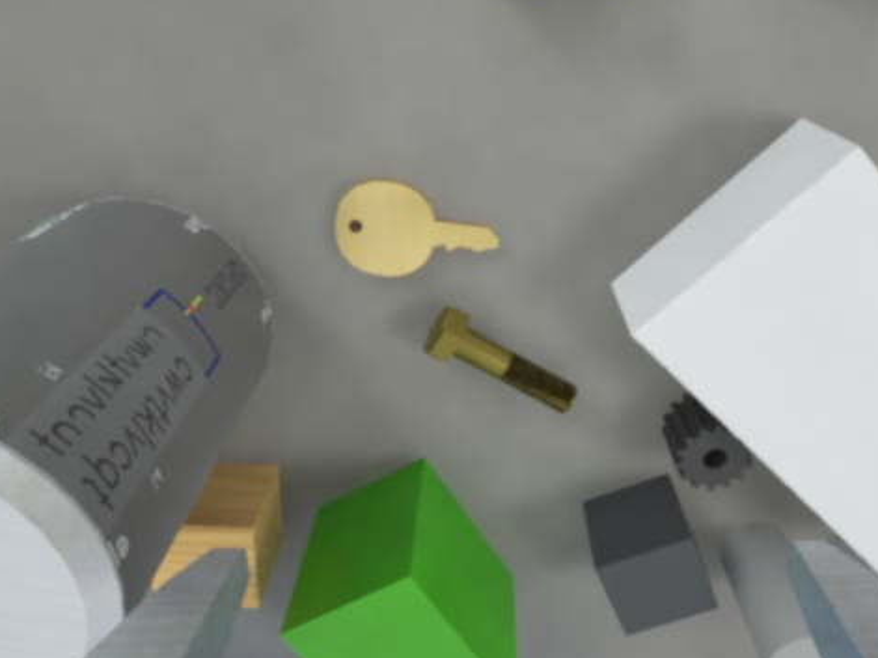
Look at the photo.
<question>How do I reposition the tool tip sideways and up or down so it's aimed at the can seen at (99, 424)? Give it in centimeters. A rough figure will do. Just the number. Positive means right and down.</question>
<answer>-7, -2</answer>
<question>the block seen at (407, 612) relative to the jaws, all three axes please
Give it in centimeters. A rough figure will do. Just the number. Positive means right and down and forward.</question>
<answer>-3, 7, 5</answer>
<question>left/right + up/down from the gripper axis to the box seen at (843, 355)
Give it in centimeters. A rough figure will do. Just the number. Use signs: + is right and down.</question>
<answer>9, 0</answer>
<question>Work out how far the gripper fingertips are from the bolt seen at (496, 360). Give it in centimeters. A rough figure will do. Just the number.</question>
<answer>9</answer>
